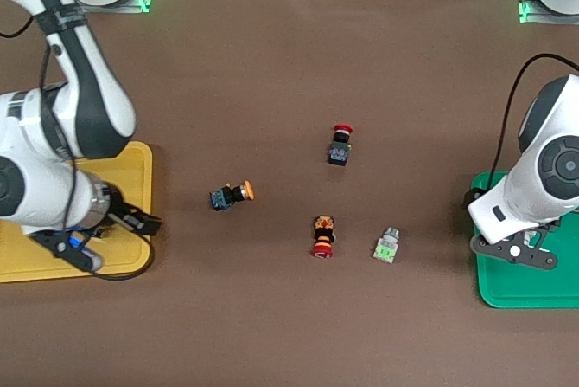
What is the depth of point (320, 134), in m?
1.156
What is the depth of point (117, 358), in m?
1.014
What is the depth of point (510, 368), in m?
1.010
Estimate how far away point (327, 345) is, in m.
1.024
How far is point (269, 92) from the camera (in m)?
1.186
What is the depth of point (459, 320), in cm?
103.5
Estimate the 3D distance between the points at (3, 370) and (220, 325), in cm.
39.1
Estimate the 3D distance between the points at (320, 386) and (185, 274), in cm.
32.5
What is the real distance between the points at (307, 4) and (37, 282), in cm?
79.1
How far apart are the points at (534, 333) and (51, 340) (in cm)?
88.1
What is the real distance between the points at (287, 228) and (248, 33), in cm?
45.2
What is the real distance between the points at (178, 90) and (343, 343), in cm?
62.2
